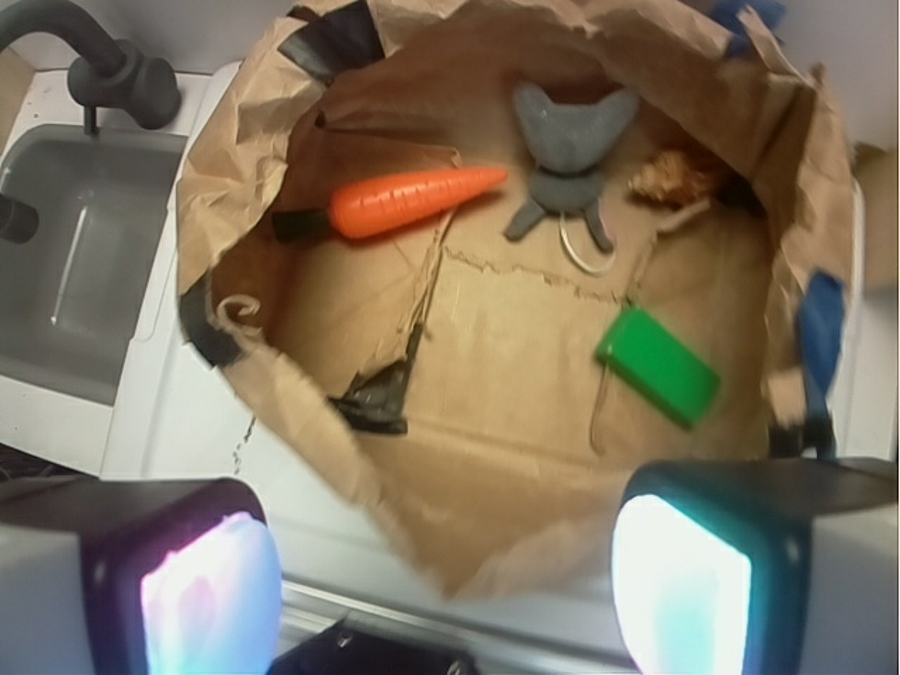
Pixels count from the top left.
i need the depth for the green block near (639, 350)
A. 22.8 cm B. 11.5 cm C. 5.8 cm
A. 22.8 cm
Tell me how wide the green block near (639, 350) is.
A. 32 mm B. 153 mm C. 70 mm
A. 32 mm
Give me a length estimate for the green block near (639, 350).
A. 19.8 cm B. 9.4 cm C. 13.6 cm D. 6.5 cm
D. 6.5 cm
